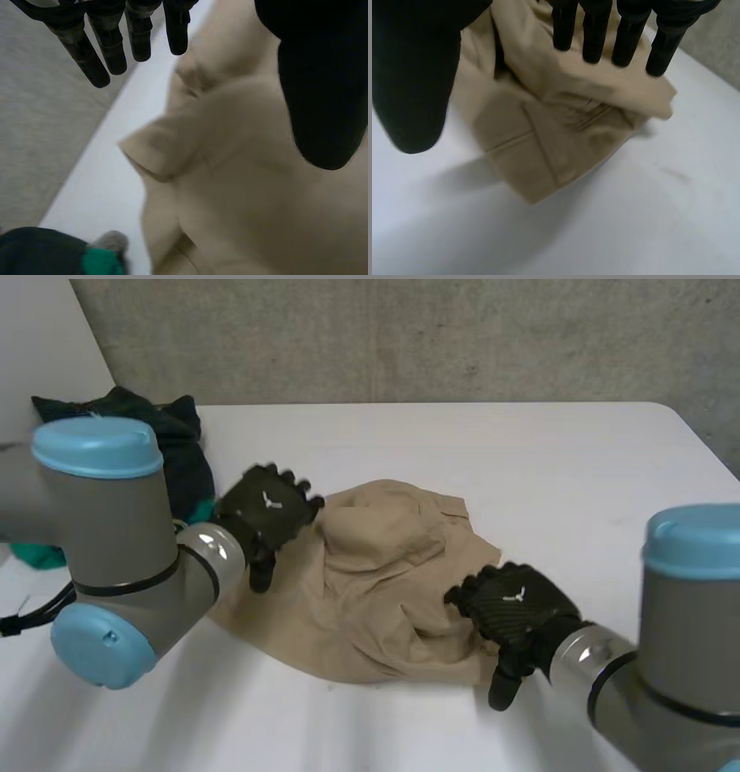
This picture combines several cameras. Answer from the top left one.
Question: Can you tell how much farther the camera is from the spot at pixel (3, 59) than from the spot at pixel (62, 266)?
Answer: The spot at pixel (3, 59) is 11.2 inches farther back.

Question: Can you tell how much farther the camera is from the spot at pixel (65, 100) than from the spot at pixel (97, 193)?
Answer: The spot at pixel (65, 100) is 5.9 inches farther back.

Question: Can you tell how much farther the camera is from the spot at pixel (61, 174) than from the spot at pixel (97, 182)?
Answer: The spot at pixel (61, 174) is 5.2 inches farther back.

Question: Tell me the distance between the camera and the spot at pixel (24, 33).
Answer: The spot at pixel (24, 33) sits about 19.9 inches away.

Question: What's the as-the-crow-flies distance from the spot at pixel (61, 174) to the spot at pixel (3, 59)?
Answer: Roughly 11.4 inches.

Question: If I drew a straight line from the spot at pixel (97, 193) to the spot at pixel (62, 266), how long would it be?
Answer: Roughly 8.9 inches in a straight line.

